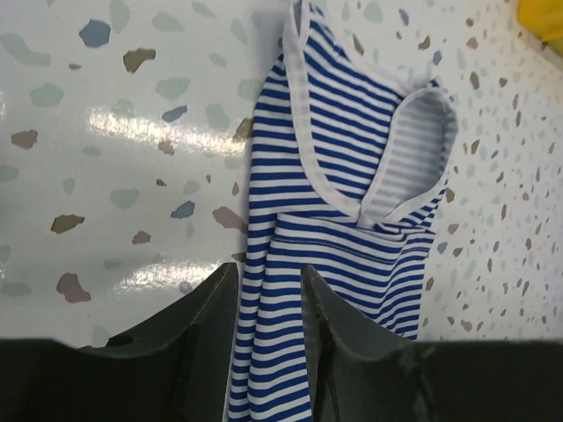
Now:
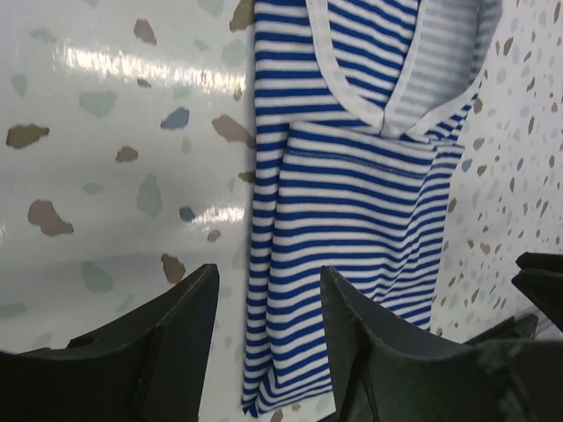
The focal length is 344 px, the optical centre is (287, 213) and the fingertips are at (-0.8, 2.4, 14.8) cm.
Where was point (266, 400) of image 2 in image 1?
out of view
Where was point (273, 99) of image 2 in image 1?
[264, 195]
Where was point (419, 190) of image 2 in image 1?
[390, 273]
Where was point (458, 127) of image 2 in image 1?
[430, 216]
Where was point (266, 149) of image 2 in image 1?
[256, 235]
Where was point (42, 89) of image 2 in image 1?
[84, 188]
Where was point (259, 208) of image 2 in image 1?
[247, 284]
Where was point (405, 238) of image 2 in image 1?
[379, 315]
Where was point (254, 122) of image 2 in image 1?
[248, 213]
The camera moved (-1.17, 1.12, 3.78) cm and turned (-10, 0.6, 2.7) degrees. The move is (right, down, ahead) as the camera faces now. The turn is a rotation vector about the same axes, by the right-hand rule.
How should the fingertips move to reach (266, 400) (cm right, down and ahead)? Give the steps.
In image 1: out of view, so can't triangulate
Depth by eye ≈ 22.4 cm
Right of the camera = (x - centre x) × depth / focal length = (266 - 287) × 22.4 / 344 = -1.4 cm
Down from the camera = (y - centre y) × depth / focal length = (400 - 213) × 22.4 / 344 = 12.2 cm
Offset = (right, down, depth) - fingertips = (-1.4, 12.2, 22.4) - (-0.8, 2.4, 14.8) = (-0.6, 9.8, 7.6) cm
Between the fingers? no
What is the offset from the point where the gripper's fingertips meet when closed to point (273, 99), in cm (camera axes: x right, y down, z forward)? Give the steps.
In image 1: (264, 195)
Lens distortion: small
Without the rotation = (264, 195) rotated by (10, -0.6, -2.7) degrees = (257, 135)
Parallax in y = 135 - 99 = 36 px
Pixels from centre = 135 - 213 = -78 px
Depth = (focal length × move down - pixels from centre × move ahead) / parallax = (344 × 1.12 - (-78) × 3.78) / 36 = (385.28 - (-294.84)) / 36 = 680.12 / 36 = 18.9 cm
Right of the camera = (x - centre x) × depth / focal length = (273 - 287) × 18.9 / 344 = -0.8 cm
Down from the camera = (y - centre y) × depth / focal length = (99 - 213) × 18.9 / 344 = -6.3 cm
Offset = (right, down, depth) - fingertips = (-0.8, -6.3, 18.9) - (-0.8, 2.4, 14.8) = (0.0, -8.7, 4.1) cm
Between the fingers? no
